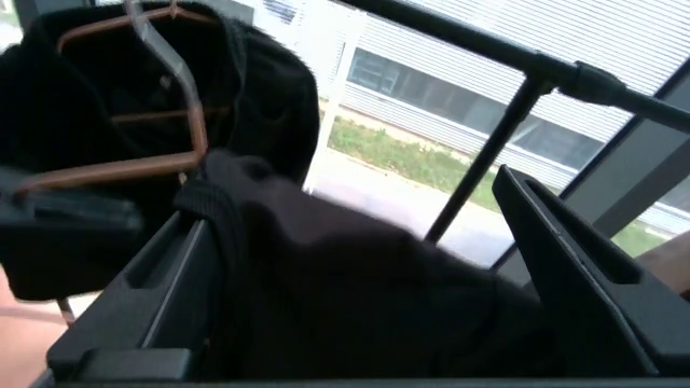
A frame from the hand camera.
Q1. Point (x=630, y=188) or point (x=301, y=91): which one is nearer the camera? Answer in a sentence.
A1. Comparing how far point (x=630, y=188) and point (x=301, y=91) are from the camera, the nearer is point (x=301, y=91).

Q2. Point (x=620, y=217) — depth? Answer in a sentence.
A2. Relative to the camera, point (x=620, y=217) sits at a depth of 0.772 m.

Q3. Measure how far point (x=153, y=147) and point (x=675, y=152) are from each other. Answer in a sentence.
A3. Taking depth into account, point (x=153, y=147) and point (x=675, y=152) are 0.918 m apart.

Q4. Give me the range from the camera to point (x=675, y=152). Answer in a sentence.
A4. Point (x=675, y=152) is at a depth of 0.662 m.

Q5. Give me the range from the camera to point (x=119, y=27). Answer in a sentence.
A5. From the viewpoint of this photo, point (x=119, y=27) is 0.389 m away.

Q6. distance camera point (x=145, y=140)
Answer in a sentence.
A6. The z-distance from the camera to point (x=145, y=140) is 0.440 m.

Q7. Camera-to-point (x=153, y=147) range? Answer in a sentence.
A7. By my estimate, point (x=153, y=147) is 0.447 m from the camera.

